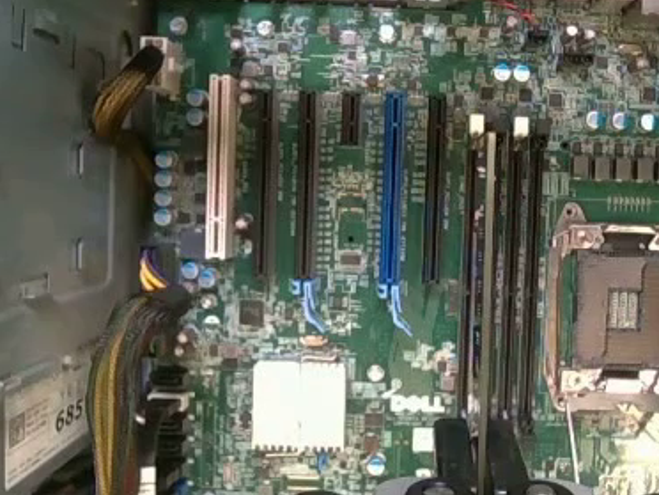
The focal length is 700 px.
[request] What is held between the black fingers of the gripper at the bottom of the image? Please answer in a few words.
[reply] A long, thin, stick-like module
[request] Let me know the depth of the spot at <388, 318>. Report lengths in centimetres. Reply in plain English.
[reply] I'd estimate 34.4 cm.
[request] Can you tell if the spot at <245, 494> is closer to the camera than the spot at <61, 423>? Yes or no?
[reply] no
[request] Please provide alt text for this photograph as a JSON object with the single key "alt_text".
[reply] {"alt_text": "Overhead view of a green computer motherboard inside a metal case, with expansion slots, bundled cables and a processor socket."}
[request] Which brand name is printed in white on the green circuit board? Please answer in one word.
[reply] Dell
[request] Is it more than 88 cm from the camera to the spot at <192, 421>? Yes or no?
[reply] no
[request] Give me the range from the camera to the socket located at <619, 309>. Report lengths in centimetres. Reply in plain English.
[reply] Approximately 32.9 cm.
